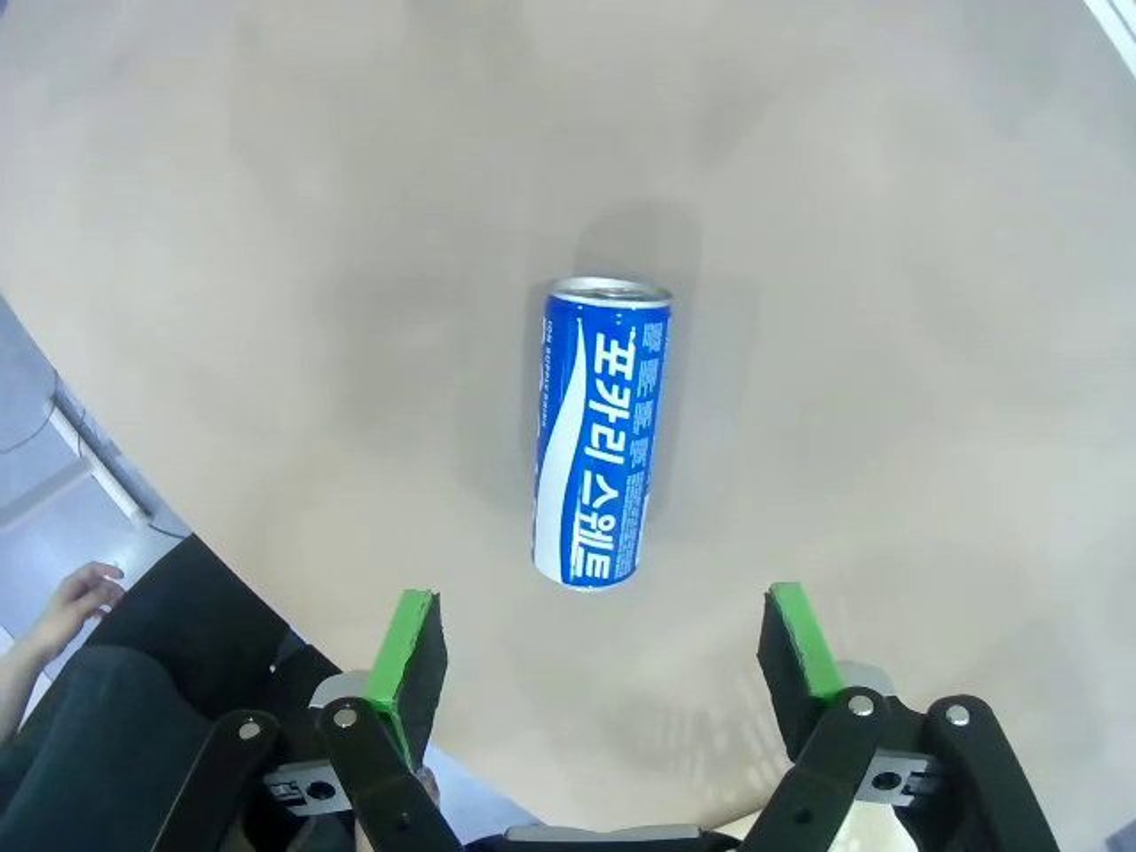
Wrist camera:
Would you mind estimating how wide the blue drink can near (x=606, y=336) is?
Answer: Best guess: 4.8 cm.
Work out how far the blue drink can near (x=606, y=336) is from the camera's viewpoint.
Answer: It's roughly 24.0 cm from the lens.
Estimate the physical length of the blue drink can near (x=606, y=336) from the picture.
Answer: I'd say 13.7 cm.
